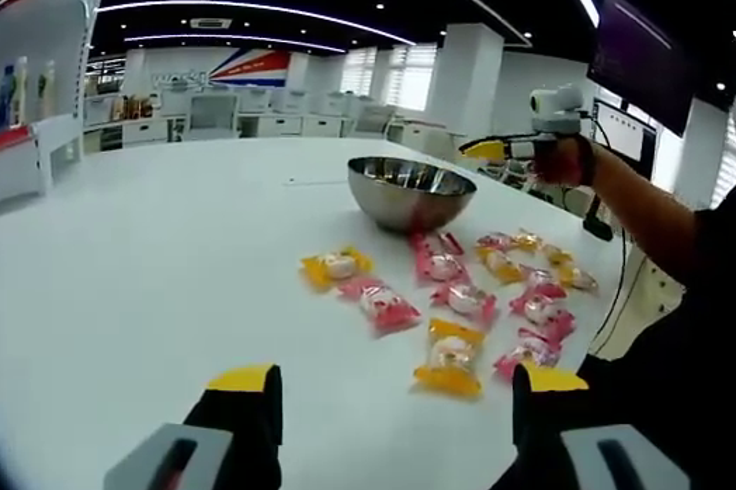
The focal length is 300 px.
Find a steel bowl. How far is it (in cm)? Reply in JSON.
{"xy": [406, 194], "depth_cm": 36.3}
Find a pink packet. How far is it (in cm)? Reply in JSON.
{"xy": [386, 309], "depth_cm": 25.7}
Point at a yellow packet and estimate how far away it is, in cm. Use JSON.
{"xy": [455, 344], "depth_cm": 22.3}
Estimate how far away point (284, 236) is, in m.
0.375
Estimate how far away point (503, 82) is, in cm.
475.7
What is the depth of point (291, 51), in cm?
591.3
